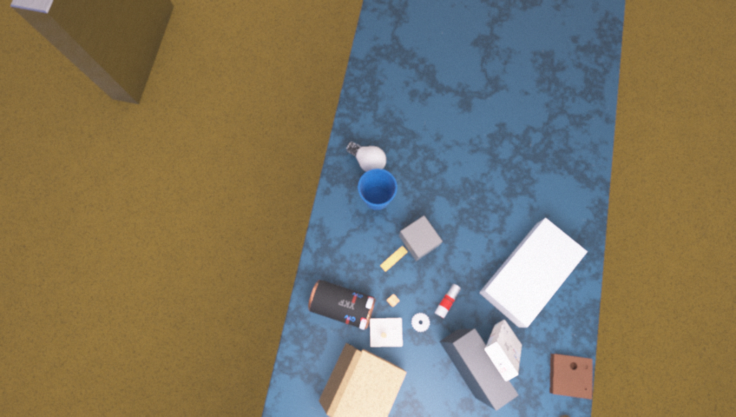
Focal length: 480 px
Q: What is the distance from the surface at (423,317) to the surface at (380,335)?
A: 3.7in
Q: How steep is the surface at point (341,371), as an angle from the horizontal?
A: 73 deg
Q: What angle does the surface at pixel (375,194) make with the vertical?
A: 90 deg
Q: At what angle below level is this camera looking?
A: 75 deg
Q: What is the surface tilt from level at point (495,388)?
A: 0 deg
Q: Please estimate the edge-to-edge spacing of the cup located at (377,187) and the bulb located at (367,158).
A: 0.6in
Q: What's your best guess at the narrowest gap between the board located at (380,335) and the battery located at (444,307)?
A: 2.7in
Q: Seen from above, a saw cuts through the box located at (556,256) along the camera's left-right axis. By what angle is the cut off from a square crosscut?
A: 42 deg
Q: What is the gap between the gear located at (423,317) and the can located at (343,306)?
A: 3.2in
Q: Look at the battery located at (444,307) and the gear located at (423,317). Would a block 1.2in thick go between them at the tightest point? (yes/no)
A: No
